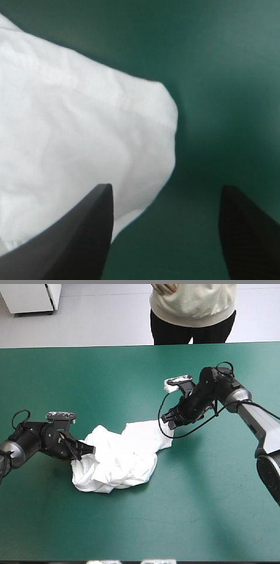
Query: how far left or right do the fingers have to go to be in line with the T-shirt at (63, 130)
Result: Left 2.2 inches
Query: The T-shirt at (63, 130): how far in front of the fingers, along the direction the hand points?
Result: 1.9 inches
